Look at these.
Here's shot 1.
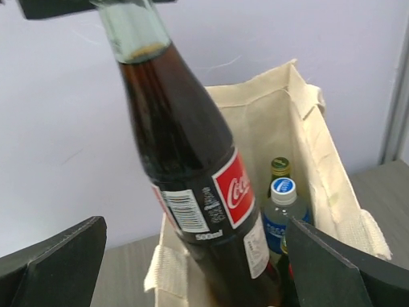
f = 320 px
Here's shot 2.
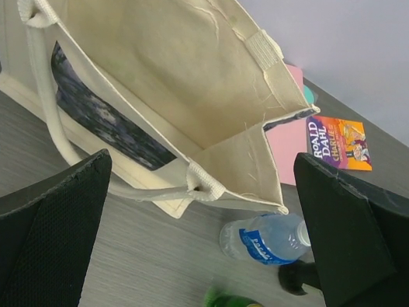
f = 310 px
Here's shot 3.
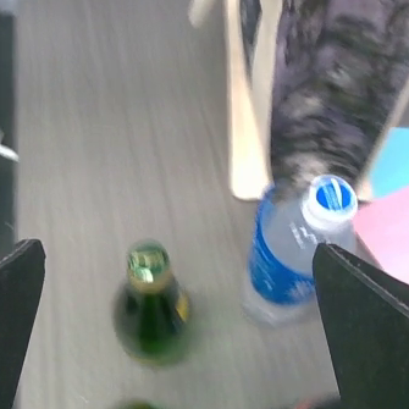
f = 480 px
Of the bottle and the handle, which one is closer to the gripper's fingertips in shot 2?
The handle
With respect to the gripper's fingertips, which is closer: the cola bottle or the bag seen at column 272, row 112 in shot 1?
The cola bottle
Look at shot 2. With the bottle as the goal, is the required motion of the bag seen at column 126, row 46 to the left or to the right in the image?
Right
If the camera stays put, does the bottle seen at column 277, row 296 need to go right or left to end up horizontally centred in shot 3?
Left
